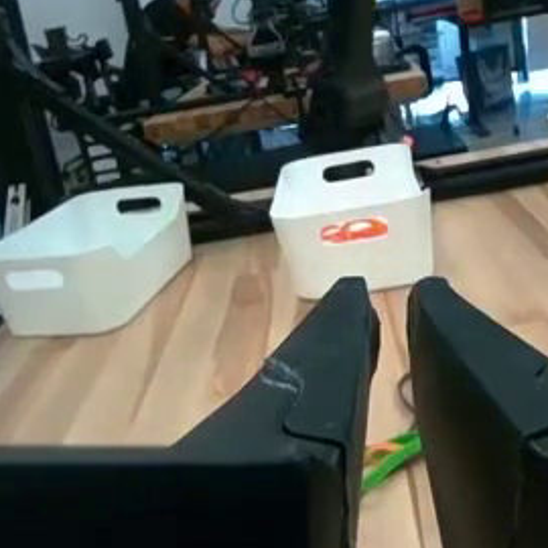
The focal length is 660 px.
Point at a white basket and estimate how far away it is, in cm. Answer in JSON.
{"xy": [80, 270], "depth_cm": 56.8}
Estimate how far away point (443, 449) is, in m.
0.08
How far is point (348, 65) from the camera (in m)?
0.70
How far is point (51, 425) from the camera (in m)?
0.46
